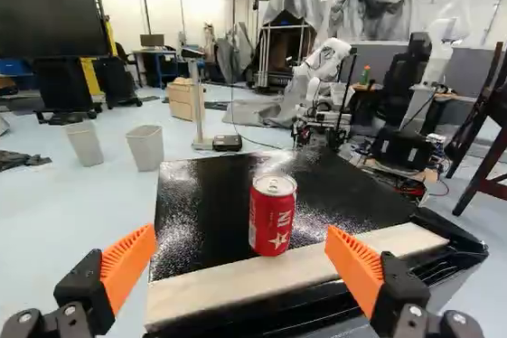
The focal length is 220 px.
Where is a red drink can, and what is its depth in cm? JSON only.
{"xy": [274, 215], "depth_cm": 25.9}
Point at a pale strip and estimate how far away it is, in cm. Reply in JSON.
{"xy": [289, 273], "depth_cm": 27.5}
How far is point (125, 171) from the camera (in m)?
2.167
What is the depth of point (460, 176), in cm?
215.3
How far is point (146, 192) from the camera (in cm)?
184.2
